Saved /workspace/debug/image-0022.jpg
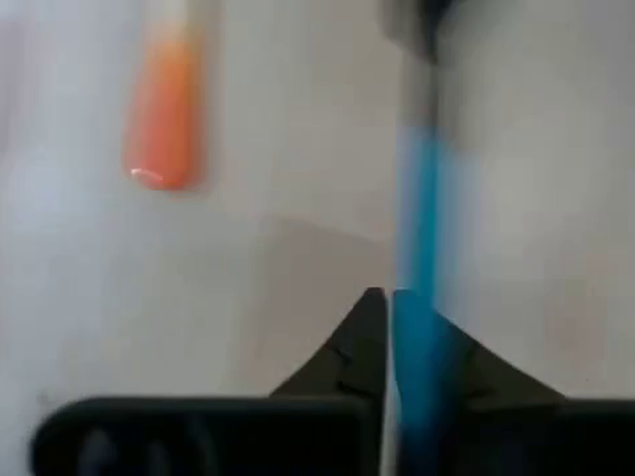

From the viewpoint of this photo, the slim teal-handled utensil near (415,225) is 12.4 cm away.
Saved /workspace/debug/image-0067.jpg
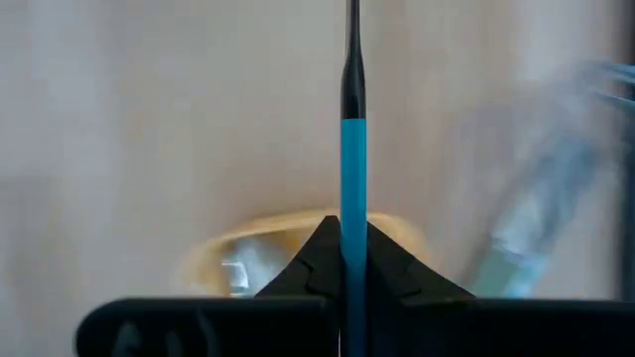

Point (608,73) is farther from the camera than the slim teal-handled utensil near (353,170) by 20.6 cm.
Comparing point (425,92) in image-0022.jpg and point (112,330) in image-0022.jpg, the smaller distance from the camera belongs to point (425,92) in image-0022.jpg.
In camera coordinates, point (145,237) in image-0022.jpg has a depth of 14.6 cm.
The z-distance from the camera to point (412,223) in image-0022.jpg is 12.5 cm.
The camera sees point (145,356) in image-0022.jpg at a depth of 14.8 cm.
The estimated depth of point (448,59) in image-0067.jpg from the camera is 26.3 cm.
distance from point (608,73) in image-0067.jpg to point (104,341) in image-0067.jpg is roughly 38.5 cm
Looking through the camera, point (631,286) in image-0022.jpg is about 11.2 cm away.
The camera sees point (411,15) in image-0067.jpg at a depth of 25.5 cm.
